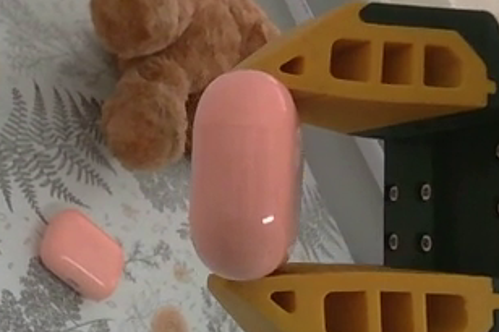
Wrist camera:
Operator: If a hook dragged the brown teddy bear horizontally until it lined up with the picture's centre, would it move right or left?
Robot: right
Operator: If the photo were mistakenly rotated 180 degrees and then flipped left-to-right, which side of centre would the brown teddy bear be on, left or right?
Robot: left
